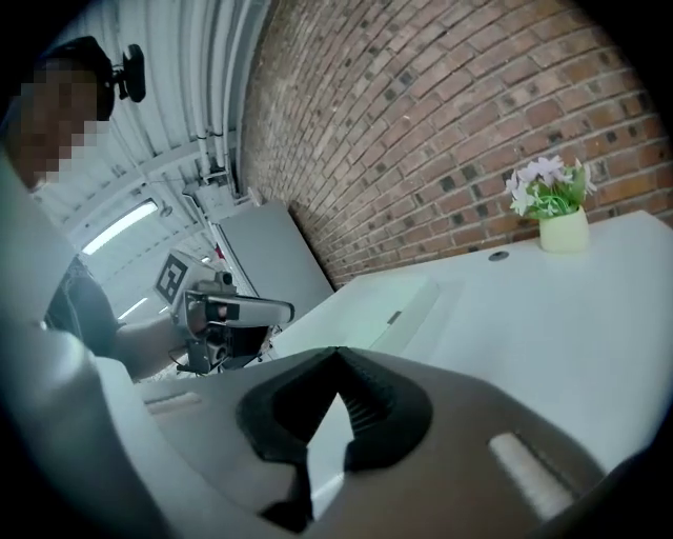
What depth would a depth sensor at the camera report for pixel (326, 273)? around 134.1 cm
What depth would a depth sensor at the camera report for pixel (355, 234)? around 84.0 cm
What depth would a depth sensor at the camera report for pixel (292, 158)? around 89.1 cm
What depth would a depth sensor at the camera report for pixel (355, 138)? around 54.0 cm
